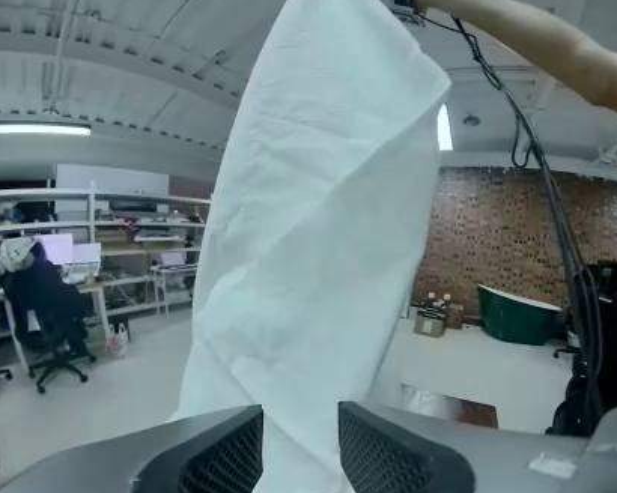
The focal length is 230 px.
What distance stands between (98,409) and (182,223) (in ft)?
9.619

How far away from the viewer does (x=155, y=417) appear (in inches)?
39.75

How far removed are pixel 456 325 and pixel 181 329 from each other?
12.711 ft

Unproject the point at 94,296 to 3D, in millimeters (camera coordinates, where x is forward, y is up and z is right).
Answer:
(2107, -526, -2688)

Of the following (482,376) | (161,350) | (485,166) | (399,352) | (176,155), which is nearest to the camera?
(482,376)

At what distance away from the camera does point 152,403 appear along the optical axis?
1127 mm

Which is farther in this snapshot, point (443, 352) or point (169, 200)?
point (169, 200)

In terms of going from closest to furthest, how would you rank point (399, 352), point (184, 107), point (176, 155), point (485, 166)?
point (399, 352) → point (184, 107) → point (485, 166) → point (176, 155)

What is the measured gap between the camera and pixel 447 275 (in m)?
3.316

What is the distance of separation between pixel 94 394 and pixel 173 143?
3.668m

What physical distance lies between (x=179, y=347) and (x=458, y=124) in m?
4.345

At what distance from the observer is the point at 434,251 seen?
3461mm

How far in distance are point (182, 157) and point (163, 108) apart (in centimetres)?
139.1

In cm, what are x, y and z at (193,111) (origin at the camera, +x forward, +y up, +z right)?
(267.3, 185.3, -147.6)

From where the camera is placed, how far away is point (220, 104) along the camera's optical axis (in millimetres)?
2341

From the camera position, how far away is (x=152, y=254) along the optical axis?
10.303ft

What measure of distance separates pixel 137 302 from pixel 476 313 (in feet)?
17.046

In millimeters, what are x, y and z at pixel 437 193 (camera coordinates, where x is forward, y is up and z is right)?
(3439, 900, 2046)

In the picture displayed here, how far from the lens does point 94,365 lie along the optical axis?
4.491 ft

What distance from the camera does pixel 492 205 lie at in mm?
2970

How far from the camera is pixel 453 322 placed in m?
2.954

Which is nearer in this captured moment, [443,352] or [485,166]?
[443,352]

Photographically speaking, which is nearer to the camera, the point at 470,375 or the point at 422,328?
the point at 470,375
